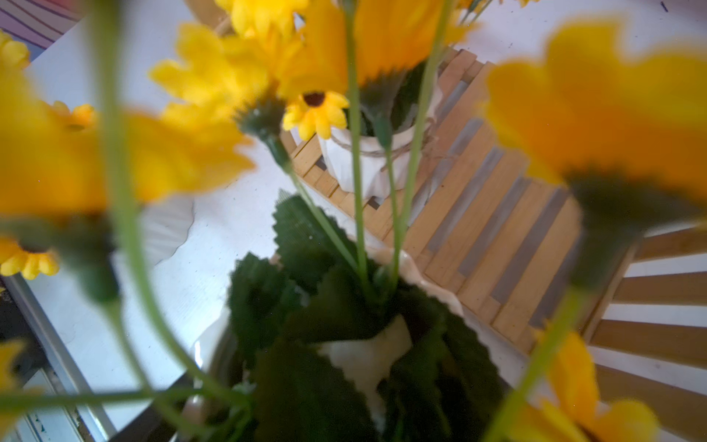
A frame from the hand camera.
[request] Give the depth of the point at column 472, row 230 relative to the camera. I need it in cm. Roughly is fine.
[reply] approximately 21 centimetres
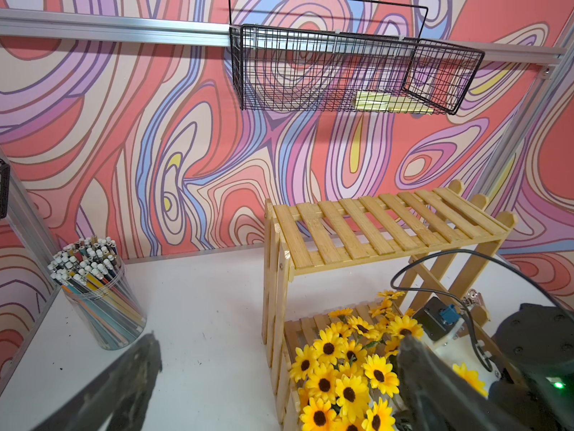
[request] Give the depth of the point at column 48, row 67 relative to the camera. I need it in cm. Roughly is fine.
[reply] approximately 37 centimetres
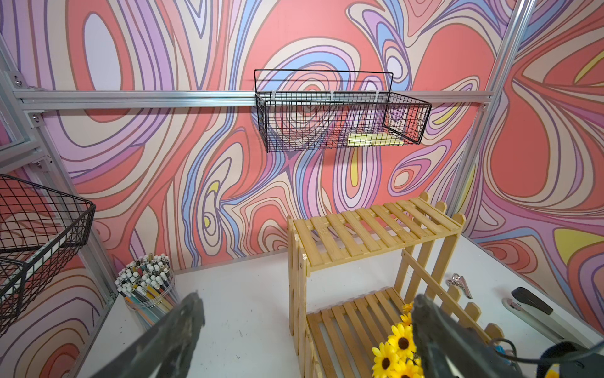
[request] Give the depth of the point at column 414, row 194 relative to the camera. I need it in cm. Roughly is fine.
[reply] approximately 83 centimetres
